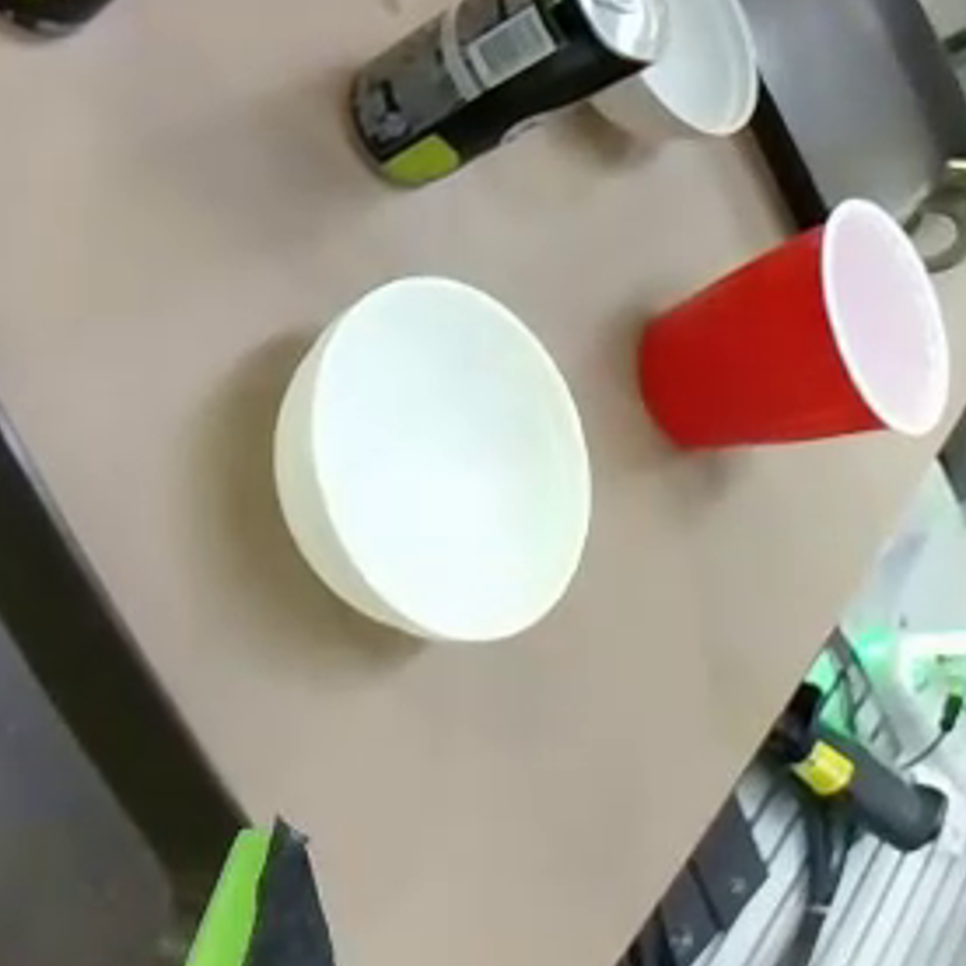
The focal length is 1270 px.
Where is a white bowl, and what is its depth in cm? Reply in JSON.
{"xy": [428, 425], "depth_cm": 38.2}
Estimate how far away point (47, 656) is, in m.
0.303
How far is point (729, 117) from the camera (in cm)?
56.8
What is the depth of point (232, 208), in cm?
39.8
